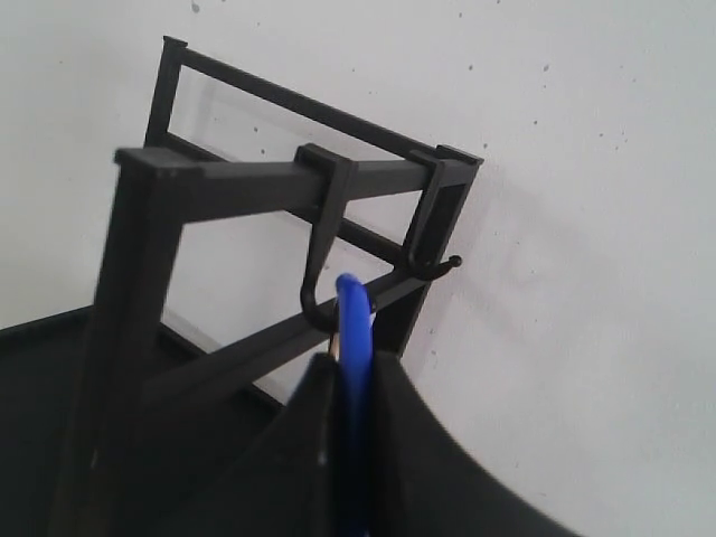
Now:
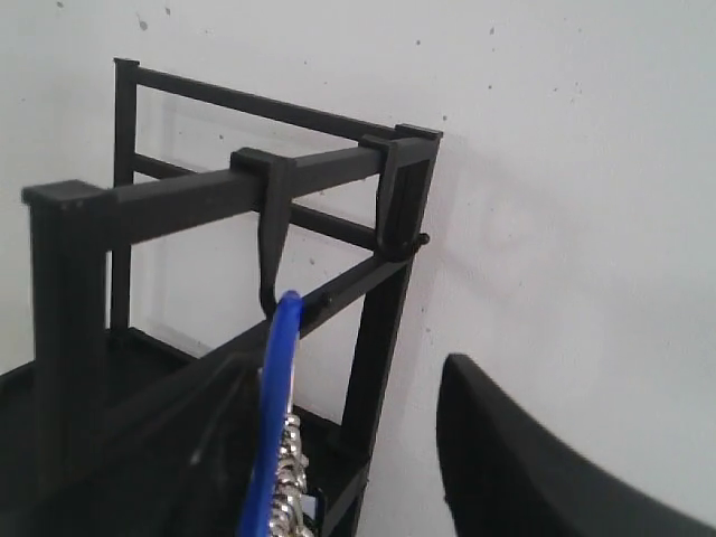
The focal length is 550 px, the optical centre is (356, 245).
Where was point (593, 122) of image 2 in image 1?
[634, 173]
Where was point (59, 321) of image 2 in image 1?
[127, 286]
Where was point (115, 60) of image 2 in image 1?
[165, 38]
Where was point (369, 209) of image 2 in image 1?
[396, 224]
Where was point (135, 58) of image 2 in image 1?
[184, 39]
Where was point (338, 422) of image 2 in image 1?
hidden
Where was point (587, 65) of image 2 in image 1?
[637, 116]
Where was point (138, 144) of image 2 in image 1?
[171, 124]
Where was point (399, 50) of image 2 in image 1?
[451, 73]
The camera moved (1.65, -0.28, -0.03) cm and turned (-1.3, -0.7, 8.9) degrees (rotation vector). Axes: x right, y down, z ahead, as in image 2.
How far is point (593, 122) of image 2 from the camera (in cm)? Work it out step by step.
Match in image 1: (634, 173)
Lens distortion: small
With the camera's turn undone = (634, 173) rotated by (1.3, 0.7, -8.9) degrees = (628, 117)
Disparity in x = 628 − 593 = 35 px
Pixels from centre = 628 − 356 = 272 px
Depth = (focal length × move right − pixels from centre × move ahead) / disparity = (550 × 1.65 − 272 × (-0.03)) / 35 = (907.5 − (-8.16)) / 35 = 915.66 / 35 = 26.2 cm
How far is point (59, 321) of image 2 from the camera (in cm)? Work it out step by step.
Match in image 1: (127, 286)
Lens distortion: small
With the camera's turn undone = (127, 286) rotated by (1.3, 0.7, -8.9) degrees = (143, 307)
Disparity in x = 143 − 59 = 84 px
Pixels from centre = 143 − 356 = -213 px
Depth = (focal length × move right − pixels from centre × move ahead) / disparity = (550 × 1.65 − (-213) × (-0.03)) / 84 = (907.5 − 6.39) / 84 = 901.11 / 84 = 10.7 cm
